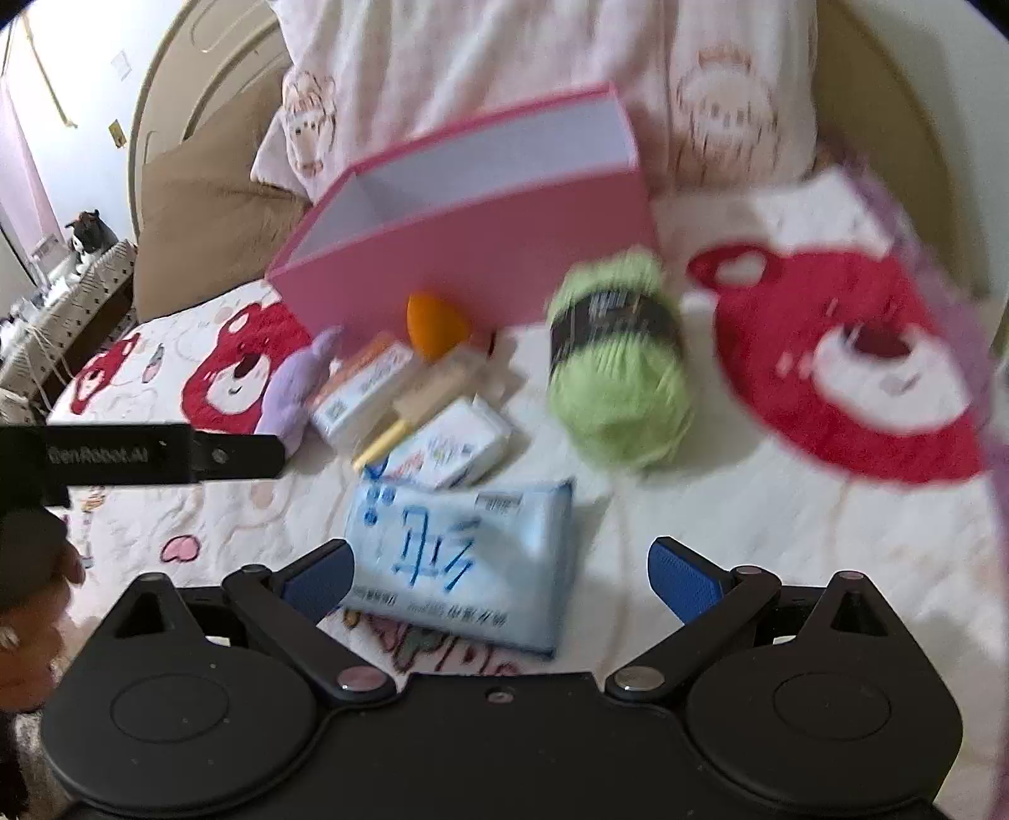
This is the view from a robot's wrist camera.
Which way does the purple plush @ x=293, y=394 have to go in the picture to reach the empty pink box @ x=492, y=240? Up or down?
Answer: up
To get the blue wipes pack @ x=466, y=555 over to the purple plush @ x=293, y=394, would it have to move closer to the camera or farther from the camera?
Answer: farther
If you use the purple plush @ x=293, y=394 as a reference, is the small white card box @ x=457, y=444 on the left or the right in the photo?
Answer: right
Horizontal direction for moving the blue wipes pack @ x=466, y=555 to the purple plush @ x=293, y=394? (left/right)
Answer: left
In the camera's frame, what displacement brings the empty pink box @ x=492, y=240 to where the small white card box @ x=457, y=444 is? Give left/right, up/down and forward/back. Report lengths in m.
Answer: left 0.019 m, down 0.123 m and back 0.004 m
